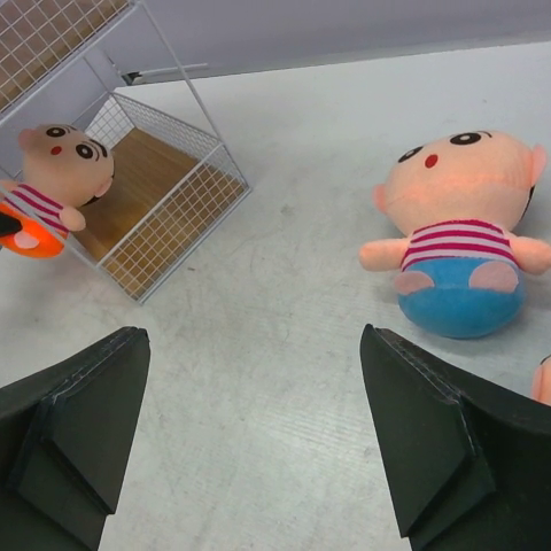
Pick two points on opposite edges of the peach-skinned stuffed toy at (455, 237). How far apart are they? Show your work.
True size ≈ 15.6 cm
Opposite edges: (446, 138), (465, 337)
Size in the image = sqrt((465 - 446)^2 + (337 - 138)^2) = 200 px
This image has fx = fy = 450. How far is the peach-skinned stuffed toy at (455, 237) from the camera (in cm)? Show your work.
Distance = focal length * true size / size in the image = 450 * 15.6 / 200 = 35.1 cm
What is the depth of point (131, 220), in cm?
60.0
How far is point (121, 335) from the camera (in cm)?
12.8
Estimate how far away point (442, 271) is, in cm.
32.1
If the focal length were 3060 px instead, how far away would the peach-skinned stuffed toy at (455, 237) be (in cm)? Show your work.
Distance = focal length * true size / size in the image = 3060 * 15.6 / 200 = 238.7 cm
